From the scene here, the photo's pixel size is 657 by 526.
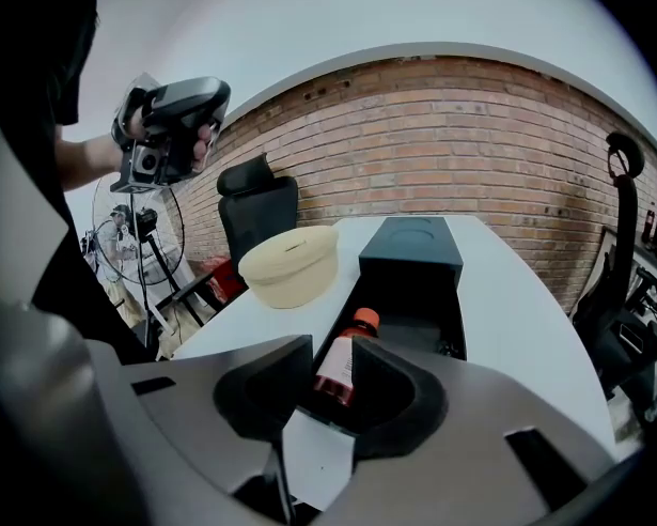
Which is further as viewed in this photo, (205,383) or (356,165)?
(356,165)

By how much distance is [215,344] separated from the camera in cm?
22.3

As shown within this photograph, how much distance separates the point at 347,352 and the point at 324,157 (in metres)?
0.822

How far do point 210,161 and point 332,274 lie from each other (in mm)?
1375

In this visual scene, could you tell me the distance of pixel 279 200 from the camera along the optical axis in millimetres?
757

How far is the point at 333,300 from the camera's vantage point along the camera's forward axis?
0.918ft

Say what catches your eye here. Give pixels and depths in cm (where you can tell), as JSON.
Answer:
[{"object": "table", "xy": [521, 300]}, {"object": "small bottle", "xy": [339, 364], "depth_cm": 13.1}, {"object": "cream bowl", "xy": [294, 266], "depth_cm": 24.7}]

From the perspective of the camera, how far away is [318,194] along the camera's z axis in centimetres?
80.6

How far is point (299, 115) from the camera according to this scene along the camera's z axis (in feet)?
2.079

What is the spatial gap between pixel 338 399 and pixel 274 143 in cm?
104.7

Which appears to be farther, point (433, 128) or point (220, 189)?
point (220, 189)

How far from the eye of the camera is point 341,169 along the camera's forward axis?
70.5cm

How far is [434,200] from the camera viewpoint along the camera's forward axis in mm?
615

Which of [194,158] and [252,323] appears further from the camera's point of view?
[252,323]

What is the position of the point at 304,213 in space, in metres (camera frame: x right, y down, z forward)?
(-0.134, -0.282, 0.890)

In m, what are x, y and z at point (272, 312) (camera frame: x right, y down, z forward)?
(-0.100, 0.090, 0.278)

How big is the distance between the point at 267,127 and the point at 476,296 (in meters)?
1.119

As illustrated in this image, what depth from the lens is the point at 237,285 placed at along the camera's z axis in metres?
1.355
